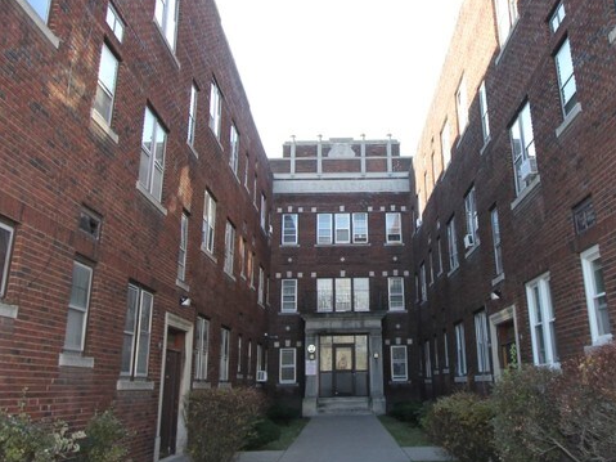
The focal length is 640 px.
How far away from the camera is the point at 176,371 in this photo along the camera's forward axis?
15.3 m

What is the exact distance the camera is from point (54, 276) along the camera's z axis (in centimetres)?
894

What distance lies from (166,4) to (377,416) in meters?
19.5

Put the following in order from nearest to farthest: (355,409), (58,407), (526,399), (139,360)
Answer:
(526,399) → (58,407) → (139,360) → (355,409)

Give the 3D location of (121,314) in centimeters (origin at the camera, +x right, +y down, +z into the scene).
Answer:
(-317, 138, 1156)

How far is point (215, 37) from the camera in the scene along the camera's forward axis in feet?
60.8

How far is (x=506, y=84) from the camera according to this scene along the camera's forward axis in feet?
45.4

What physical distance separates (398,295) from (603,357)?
26.1 meters

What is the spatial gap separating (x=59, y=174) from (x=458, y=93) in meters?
13.9

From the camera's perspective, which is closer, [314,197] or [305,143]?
[314,197]

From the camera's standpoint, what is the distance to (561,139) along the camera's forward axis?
10.5 meters

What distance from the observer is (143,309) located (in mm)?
13012

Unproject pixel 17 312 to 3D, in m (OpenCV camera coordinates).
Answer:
(-3.37, 0.90, 7.95)

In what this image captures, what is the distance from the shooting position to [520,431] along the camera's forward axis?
7378mm

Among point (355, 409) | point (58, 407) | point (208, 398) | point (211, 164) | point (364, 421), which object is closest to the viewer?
point (58, 407)

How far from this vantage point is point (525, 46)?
12.3m

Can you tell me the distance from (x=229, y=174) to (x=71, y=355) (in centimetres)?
1208

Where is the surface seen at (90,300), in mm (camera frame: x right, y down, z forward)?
(-3308, 1011, 10344)

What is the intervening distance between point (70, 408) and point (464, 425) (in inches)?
221

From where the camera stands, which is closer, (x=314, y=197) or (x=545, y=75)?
(x=545, y=75)

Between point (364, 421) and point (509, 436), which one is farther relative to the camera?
point (364, 421)

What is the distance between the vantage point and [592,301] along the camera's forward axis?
9790 mm

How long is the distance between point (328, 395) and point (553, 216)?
70.3 feet
